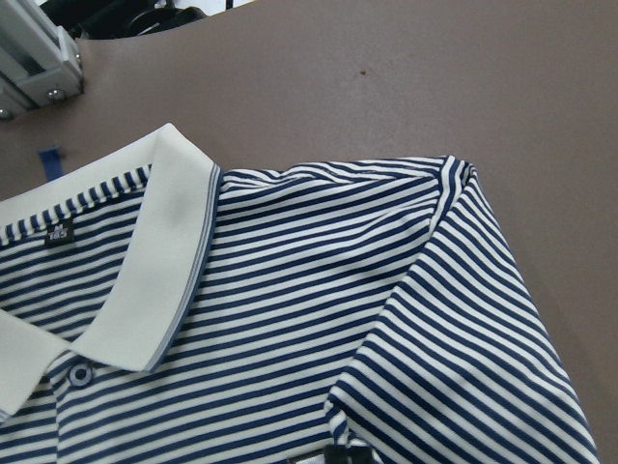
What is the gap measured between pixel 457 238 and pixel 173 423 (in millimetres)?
154

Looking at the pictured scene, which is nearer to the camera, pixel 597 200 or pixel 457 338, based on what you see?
pixel 457 338

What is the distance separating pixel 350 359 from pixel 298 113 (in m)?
0.137

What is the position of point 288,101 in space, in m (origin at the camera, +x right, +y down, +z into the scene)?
(-0.013, -0.074, 0.257)

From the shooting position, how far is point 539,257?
21.7cm

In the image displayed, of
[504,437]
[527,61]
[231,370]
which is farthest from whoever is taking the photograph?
[527,61]

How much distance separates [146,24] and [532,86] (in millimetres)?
299

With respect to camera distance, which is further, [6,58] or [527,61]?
[527,61]

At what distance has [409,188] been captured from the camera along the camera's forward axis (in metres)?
0.223

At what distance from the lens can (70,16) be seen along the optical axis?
1.158 ft

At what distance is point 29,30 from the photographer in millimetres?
219

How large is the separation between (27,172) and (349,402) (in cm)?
21.9

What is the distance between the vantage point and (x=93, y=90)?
26.7cm

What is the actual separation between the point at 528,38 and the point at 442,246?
14.6cm

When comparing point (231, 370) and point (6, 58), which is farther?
point (6, 58)

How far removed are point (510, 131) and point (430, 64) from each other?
60 mm

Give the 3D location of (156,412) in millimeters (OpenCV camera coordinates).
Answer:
(-70, 83, 204)

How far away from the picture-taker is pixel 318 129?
0.251 meters

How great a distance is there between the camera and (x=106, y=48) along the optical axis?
27.1 cm

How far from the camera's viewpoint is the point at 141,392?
207 millimetres

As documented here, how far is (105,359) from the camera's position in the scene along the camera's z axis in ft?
0.677

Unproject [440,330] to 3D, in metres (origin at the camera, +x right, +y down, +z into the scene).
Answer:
(0.056, 0.043, 0.192)

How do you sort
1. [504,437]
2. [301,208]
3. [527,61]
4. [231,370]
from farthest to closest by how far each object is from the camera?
[527,61], [301,208], [231,370], [504,437]
